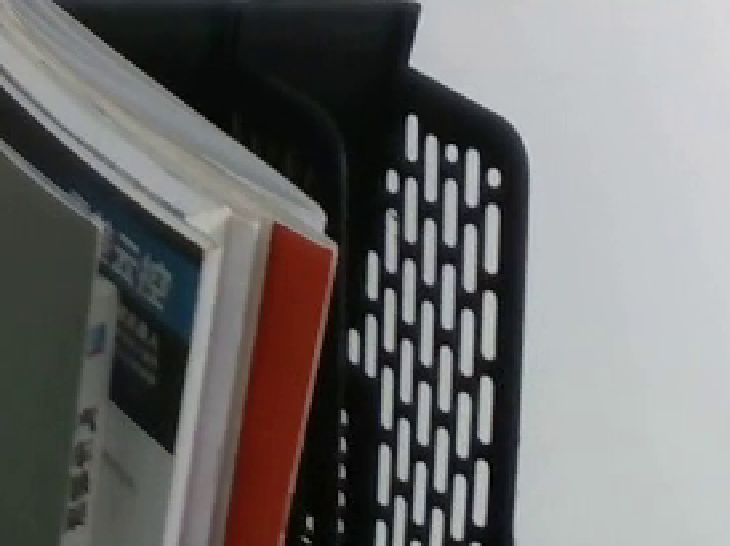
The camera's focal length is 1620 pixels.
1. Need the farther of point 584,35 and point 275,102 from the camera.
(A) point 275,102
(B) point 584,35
(B)
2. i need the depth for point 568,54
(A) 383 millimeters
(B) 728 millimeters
(B)
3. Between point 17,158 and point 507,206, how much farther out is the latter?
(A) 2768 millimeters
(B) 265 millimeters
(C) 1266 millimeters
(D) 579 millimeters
(B)
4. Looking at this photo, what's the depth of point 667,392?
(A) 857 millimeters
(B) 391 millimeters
(A)
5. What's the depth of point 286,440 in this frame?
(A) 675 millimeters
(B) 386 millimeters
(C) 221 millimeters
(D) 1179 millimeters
(B)
